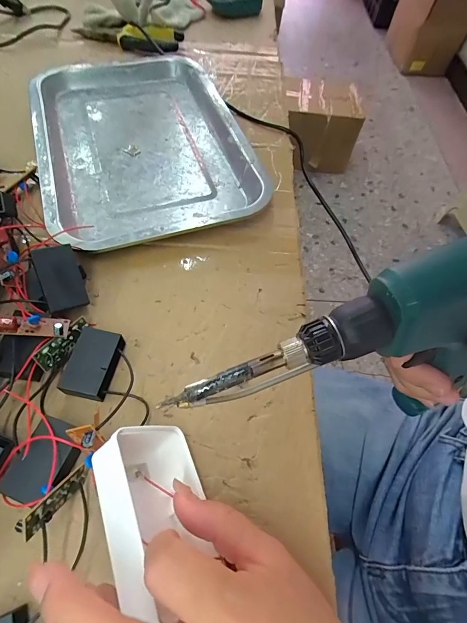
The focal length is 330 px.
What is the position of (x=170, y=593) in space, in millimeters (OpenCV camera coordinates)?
(-23, 104, 119)

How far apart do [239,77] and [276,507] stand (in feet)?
1.710

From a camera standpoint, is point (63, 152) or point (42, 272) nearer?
point (42, 272)

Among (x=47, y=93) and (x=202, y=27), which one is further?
(x=202, y=27)

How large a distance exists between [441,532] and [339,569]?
14.2cm

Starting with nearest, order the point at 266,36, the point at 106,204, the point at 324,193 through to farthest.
the point at 106,204
the point at 266,36
the point at 324,193

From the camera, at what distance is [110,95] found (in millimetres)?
429

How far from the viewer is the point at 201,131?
389 mm

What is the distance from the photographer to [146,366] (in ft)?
0.813

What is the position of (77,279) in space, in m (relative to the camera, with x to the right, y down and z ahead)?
(-0.120, -0.025, 0.254)

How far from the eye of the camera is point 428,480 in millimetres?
324

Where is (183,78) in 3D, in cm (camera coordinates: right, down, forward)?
(-6.7, -31.1, 44.9)

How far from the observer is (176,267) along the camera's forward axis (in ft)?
0.962

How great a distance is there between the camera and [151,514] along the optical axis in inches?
7.16

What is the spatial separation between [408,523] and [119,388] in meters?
0.314

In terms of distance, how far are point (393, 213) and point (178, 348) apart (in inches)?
63.77

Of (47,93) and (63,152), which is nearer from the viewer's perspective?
(63,152)

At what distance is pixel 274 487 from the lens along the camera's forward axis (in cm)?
21.2

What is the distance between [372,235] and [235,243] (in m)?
1.340

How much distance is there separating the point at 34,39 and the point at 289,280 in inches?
21.63

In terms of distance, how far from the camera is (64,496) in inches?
7.34

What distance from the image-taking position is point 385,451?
365 mm

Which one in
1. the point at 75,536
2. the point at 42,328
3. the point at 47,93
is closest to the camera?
the point at 75,536
